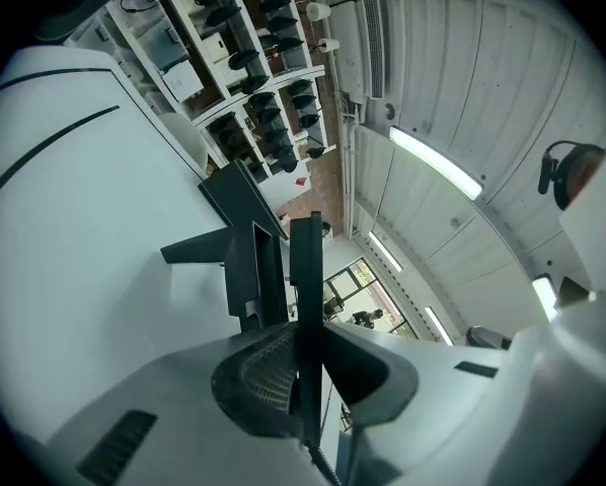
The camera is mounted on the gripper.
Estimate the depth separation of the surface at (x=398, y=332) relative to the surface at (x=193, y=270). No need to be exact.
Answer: The surface at (x=398, y=332) is farther by 3.4 m.
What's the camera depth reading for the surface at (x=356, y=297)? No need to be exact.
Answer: Roughly 4.3 m from the viewpoint.
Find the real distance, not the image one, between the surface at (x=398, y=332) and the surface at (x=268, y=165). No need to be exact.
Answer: Close to 5.1 m.
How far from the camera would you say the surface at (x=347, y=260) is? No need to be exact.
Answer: Approximately 4.7 m.
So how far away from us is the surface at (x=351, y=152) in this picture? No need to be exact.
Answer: That's 2.3 m.
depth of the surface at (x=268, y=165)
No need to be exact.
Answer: 1.8 m, roughly.
